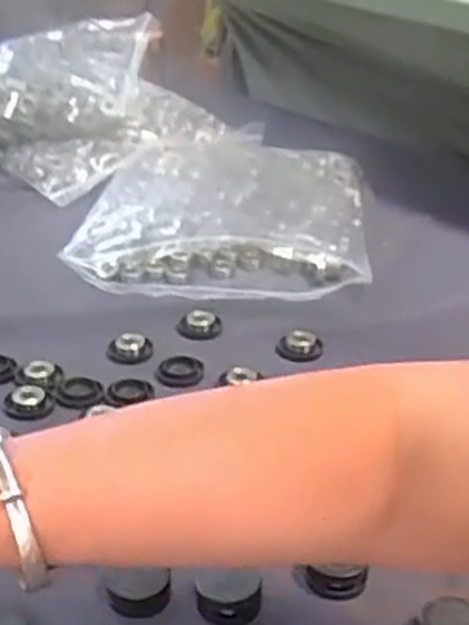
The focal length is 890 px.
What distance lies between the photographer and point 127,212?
2.589ft

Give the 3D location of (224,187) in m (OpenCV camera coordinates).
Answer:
(-0.010, -0.111, 0.850)

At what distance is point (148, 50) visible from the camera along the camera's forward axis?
111.7cm

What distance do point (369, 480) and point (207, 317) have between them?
379mm

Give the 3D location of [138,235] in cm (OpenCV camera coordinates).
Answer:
(-8.0, -6.1, 75.6)

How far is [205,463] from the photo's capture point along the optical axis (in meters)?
0.317

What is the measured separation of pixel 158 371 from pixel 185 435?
306 mm

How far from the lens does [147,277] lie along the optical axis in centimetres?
74.7

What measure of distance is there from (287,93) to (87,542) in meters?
0.936

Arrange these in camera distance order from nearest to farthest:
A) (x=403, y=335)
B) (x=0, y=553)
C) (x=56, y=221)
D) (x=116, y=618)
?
(x=0, y=553) < (x=116, y=618) < (x=403, y=335) < (x=56, y=221)

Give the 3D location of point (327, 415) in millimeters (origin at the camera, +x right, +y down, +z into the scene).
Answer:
(33, 37, 318)

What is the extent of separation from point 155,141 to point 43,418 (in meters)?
0.432

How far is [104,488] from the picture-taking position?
313mm

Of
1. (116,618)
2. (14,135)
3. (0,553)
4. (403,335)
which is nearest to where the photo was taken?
(0,553)

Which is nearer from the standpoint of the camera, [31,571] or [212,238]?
[31,571]

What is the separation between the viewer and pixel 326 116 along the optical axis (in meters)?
1.169

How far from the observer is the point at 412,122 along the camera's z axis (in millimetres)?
1040

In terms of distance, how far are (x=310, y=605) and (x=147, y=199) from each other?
0.460 m

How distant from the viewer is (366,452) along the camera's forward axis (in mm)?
313

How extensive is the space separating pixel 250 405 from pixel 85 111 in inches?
24.87

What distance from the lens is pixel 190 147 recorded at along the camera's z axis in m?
0.923

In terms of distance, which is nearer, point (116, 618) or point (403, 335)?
point (116, 618)
